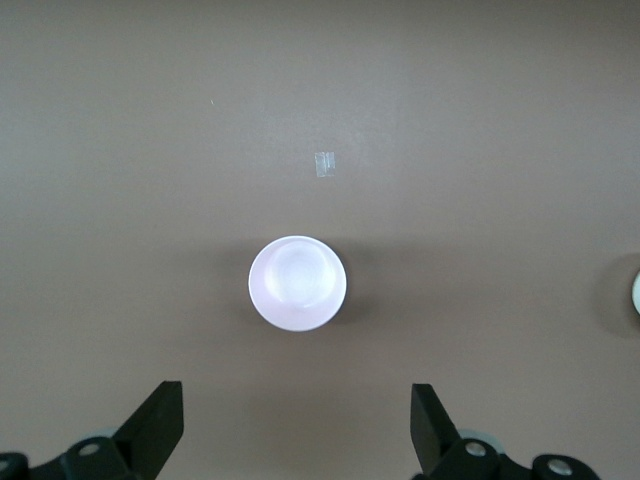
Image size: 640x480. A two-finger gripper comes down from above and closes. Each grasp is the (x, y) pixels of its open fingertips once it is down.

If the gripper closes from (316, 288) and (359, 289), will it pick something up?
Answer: Yes

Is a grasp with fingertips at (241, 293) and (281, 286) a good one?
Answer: Yes

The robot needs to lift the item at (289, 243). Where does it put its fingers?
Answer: [[326, 287], [350, 294]]

